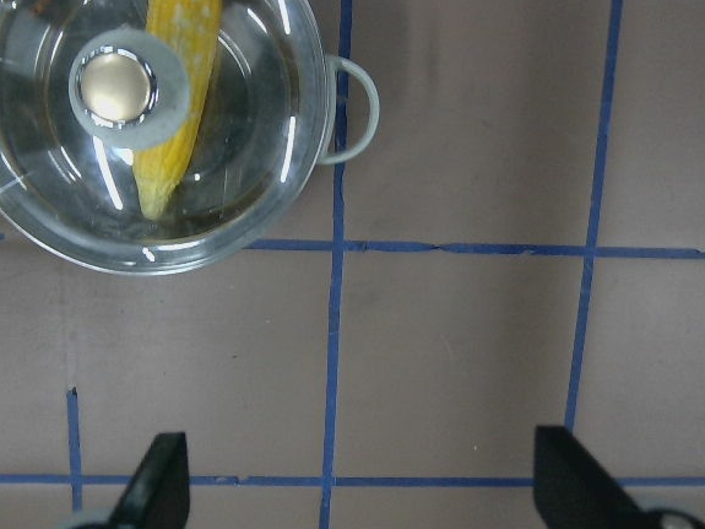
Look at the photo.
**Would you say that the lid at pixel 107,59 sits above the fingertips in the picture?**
yep

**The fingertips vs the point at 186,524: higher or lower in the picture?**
higher

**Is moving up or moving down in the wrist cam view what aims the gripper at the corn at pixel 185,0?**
up

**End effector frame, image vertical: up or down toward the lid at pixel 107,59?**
up

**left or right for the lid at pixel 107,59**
left

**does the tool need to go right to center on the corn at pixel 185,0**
nope

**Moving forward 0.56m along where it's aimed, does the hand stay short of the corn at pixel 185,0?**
nope

